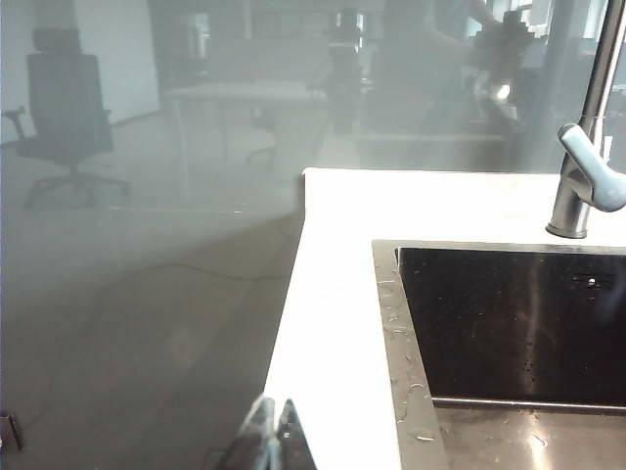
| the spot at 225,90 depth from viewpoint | 584 millimetres |
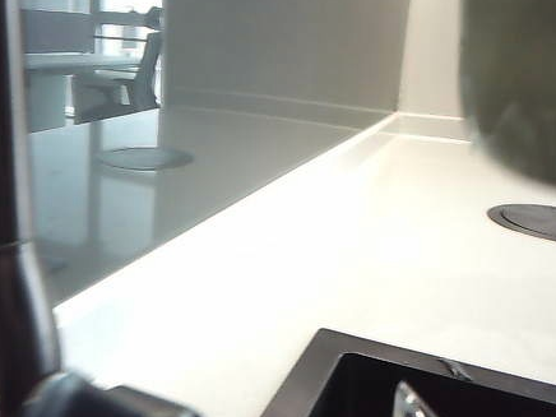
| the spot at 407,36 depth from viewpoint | 1260 millimetres |
